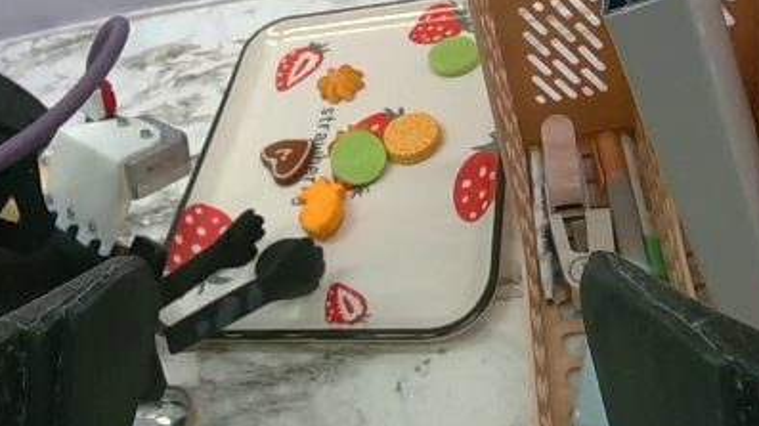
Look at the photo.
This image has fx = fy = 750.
**To bring the camera into contact with one of the green cookie at pixel 360,157 or the grey folder, which needs less travel?
[a] the green cookie [b] the grey folder**
b

**Suppose the frame gets spun around a half turn. Would the grey folder then be to the left or right of the orange fish cookie at pixel 412,138?
[a] right [b] left**
b

**If the image were flipped so that left becomes right, which side of the orange fish cookie at pixel 412,138 would the grey folder be on, right or left?
[a] right [b] left**
b

**A rangefinder aimed at the grey folder accidentally measured the orange fish cookie at pixel 412,138 instead. Is the resulting reading for the grey folder too low or too high?
[a] too low [b] too high**
b

